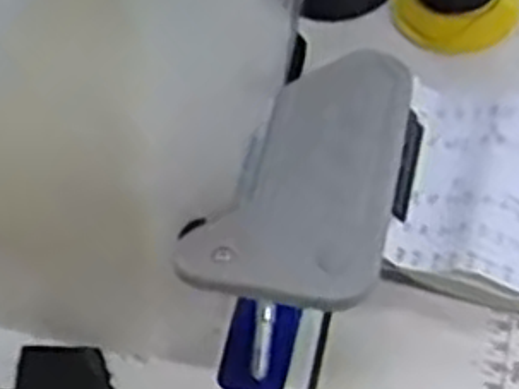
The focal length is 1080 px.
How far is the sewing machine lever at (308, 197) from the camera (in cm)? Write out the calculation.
Edges: (360, 50), (304, 308)
Real size ≈ 9.5 cm
Size in the image = √((360 − 304)² + (308 − 50)²) = 264 px
Depth = focal length × real size / size in the image = 1080 × 9.5 / 264 = 38.9 cm
